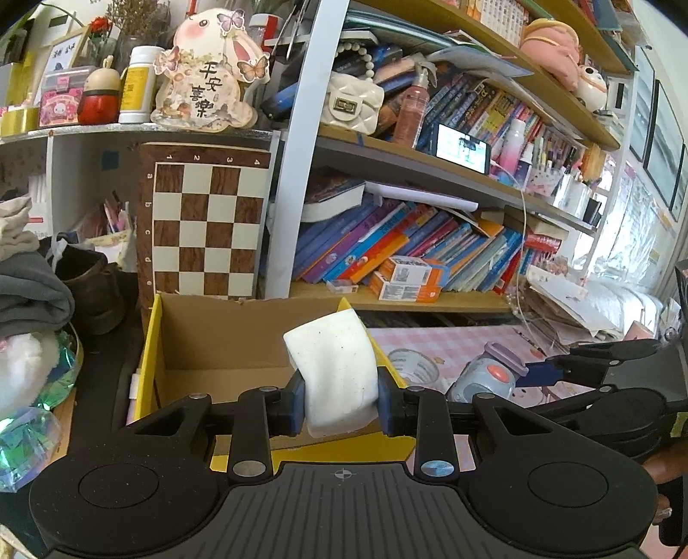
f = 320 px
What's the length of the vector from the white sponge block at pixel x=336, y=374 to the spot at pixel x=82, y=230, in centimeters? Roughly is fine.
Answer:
61 centimeters.
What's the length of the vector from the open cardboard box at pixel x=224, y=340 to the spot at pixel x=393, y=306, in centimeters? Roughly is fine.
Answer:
35 centimeters.
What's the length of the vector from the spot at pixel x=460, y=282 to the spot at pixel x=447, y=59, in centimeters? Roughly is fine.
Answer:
51 centimeters.
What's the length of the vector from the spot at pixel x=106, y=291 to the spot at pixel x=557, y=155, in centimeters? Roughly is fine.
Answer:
90 centimeters.
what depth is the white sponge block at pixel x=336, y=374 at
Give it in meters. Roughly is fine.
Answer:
0.13 meters.
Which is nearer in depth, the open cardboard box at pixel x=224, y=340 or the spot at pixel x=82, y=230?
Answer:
The open cardboard box at pixel x=224, y=340.
